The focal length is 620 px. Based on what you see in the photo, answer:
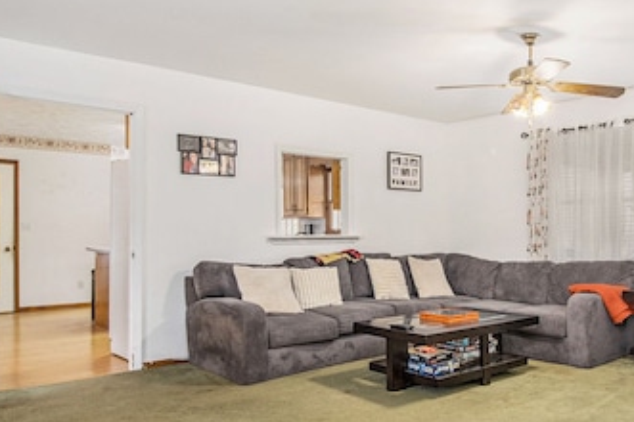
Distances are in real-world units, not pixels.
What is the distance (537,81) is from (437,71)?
1.18 metres

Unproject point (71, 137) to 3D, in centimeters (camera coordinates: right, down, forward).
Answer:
(-318, -94, 886)

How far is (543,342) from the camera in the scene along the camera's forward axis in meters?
4.68

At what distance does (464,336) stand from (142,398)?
2.11 metres

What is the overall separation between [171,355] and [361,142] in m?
2.80

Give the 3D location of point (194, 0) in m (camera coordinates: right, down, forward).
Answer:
(-0.67, -1.17, 3.74)

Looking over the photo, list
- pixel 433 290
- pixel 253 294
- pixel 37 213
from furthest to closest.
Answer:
pixel 37 213
pixel 433 290
pixel 253 294

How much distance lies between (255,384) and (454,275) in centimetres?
287

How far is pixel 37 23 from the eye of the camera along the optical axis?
426 cm

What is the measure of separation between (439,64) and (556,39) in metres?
0.96

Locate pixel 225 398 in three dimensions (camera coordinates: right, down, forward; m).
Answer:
(-0.57, 1.19, 3.96)

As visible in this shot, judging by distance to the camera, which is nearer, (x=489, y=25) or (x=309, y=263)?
(x=489, y=25)

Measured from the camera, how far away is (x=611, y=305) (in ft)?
15.1

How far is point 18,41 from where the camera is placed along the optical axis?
465cm

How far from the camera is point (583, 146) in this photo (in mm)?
5641

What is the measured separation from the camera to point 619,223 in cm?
529

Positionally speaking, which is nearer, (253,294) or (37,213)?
(253,294)

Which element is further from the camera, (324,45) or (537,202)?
(537,202)

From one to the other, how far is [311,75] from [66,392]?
117 inches

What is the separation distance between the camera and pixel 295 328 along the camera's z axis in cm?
448

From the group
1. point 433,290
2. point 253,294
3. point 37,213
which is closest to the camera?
point 253,294

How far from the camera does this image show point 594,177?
5.51 metres

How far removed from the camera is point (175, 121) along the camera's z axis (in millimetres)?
5286
